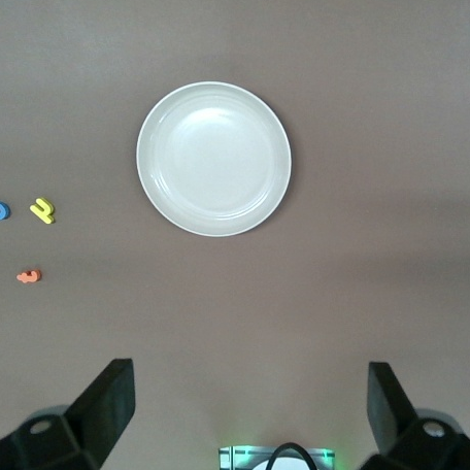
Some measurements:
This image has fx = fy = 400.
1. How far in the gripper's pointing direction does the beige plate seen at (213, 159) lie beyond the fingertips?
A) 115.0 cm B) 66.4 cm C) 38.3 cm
C)
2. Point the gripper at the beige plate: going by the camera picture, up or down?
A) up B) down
A)
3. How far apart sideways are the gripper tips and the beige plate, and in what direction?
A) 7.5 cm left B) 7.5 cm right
A)
